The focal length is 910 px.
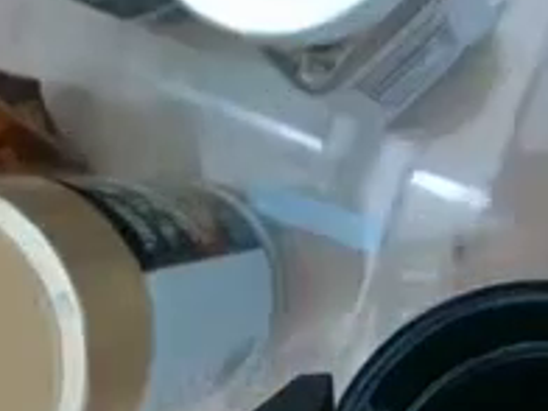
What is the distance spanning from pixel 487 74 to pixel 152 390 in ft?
0.41

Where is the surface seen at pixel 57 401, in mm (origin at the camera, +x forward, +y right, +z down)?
(147, -33, 30)

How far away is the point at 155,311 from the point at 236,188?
0.10 meters

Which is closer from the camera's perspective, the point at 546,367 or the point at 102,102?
the point at 546,367

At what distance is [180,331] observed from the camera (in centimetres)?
17.3

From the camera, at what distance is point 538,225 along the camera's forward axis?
234mm

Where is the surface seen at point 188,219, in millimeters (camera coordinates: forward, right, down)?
(205, -18, 3)

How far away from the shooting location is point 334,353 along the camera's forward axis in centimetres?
25.1

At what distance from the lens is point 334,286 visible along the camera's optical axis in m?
0.25

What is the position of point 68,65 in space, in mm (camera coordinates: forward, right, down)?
(272, -57, -39)

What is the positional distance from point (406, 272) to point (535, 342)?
0.533ft

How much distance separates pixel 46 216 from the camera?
0.506 feet

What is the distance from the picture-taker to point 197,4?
5.65 inches

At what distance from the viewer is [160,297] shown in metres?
0.17

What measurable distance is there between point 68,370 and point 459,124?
0.435 feet

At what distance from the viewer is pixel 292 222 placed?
0.831 ft

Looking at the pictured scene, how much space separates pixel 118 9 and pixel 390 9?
0.11 m

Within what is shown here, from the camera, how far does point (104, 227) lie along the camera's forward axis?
166 millimetres

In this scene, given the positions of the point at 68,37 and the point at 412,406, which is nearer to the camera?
the point at 412,406

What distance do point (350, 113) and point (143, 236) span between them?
9.0 centimetres
